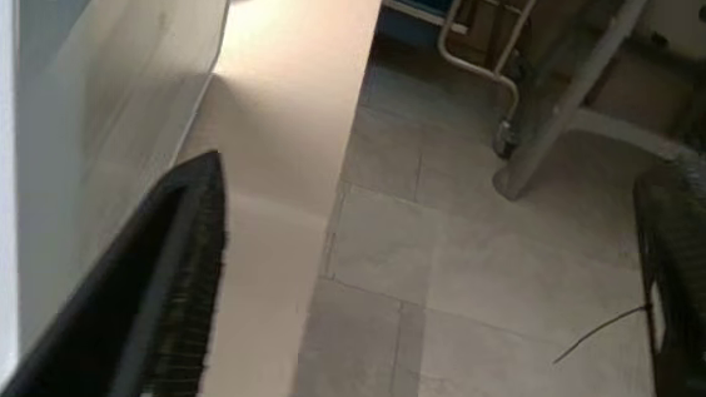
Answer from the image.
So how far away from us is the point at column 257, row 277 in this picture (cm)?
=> 52.5 cm.
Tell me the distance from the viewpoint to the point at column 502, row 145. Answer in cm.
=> 233.4 cm.
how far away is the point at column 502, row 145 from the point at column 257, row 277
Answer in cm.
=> 188.3 cm.
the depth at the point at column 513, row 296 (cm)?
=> 199.0 cm.
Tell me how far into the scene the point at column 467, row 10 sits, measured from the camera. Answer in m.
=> 2.126 m.
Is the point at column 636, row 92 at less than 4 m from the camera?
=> Yes.
